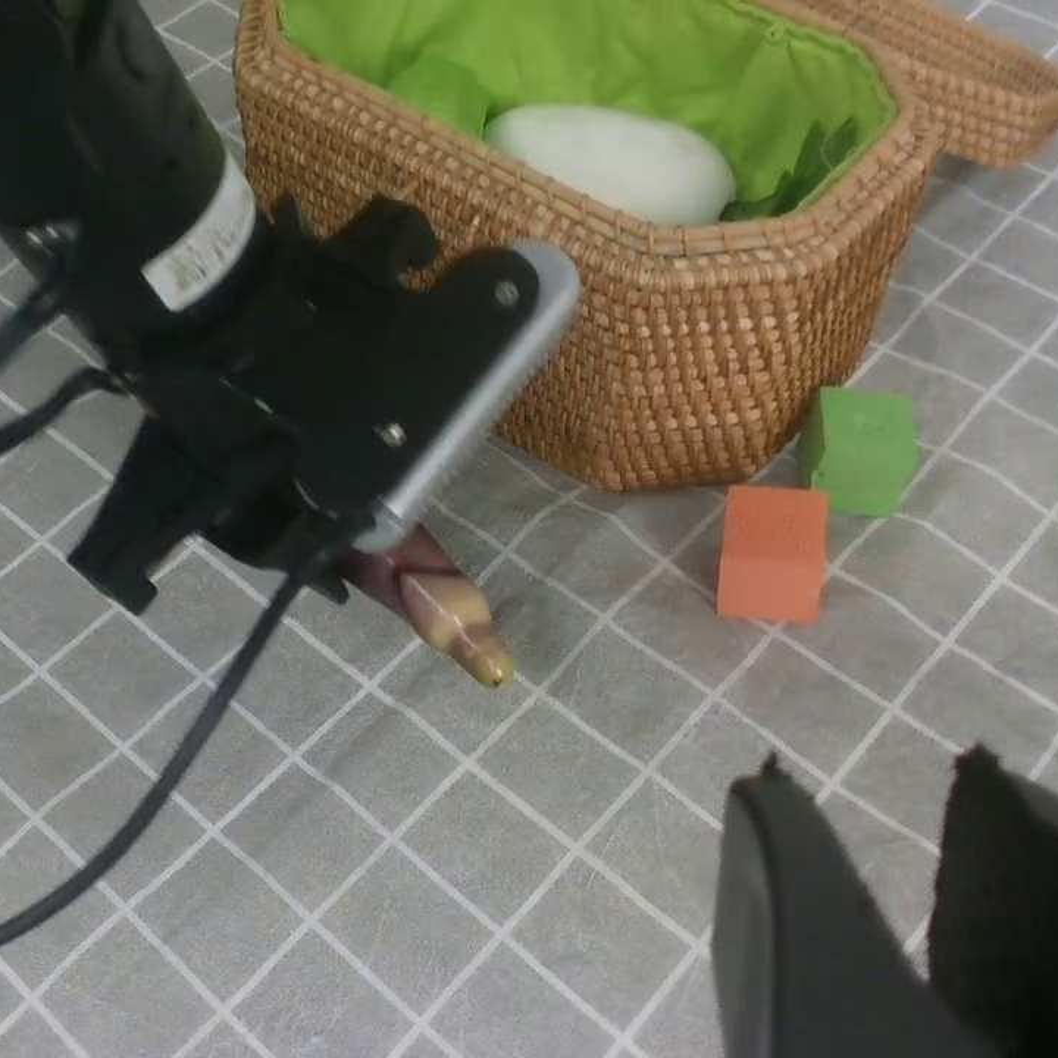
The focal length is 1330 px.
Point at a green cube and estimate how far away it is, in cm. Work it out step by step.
Location: (860, 448)
Edge pixels: (794, 445), (920, 461)
Span in the image = √((920 − 794)² + (461 − 445)²) = 127 px
Physical span ≈ 4.9 cm
Depth = focal length × physical span ÷ span in the image = 1330 × 4.9 ÷ 127 = 51.3 cm
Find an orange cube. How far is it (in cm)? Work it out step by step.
Location: (773, 550)
Edge pixels: (767, 619), (779, 487)
Span in the image = √((779 − 767)² + (619 − 487)²) = 133 px
Physical span ≈ 4.9 cm
Depth = focal length × physical span ÷ span in the image = 1330 × 4.9 ÷ 133 = 49.0 cm
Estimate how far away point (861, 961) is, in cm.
8.4
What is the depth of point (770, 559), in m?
0.480
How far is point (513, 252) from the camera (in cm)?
32.9
